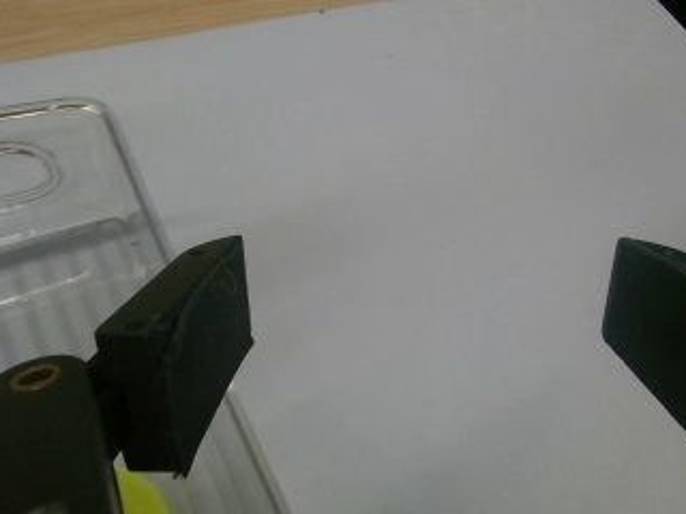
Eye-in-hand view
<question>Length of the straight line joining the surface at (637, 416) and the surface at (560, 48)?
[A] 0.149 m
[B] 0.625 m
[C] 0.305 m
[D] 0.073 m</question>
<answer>C</answer>
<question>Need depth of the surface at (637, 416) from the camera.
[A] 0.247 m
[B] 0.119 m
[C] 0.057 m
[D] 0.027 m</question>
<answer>A</answer>
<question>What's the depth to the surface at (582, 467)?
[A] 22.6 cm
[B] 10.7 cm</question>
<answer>A</answer>
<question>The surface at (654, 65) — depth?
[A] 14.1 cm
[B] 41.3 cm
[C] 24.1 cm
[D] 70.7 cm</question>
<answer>B</answer>
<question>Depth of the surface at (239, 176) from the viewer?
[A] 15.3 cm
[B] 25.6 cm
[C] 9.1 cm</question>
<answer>B</answer>
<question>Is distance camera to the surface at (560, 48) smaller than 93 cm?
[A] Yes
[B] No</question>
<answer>A</answer>
